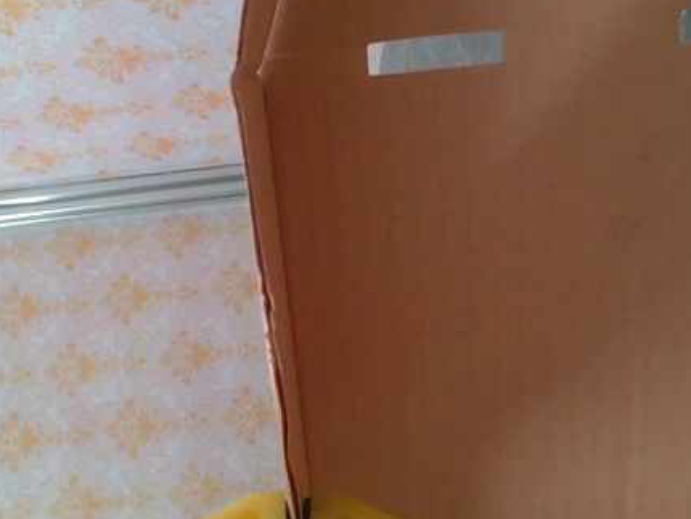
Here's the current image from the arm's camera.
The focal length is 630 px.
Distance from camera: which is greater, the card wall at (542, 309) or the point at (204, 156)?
The point at (204, 156)
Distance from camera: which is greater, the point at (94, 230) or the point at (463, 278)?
The point at (94, 230)
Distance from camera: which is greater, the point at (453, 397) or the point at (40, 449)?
The point at (40, 449)
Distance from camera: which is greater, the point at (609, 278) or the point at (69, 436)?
The point at (69, 436)
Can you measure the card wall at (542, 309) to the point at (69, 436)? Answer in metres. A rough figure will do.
0.64 meters
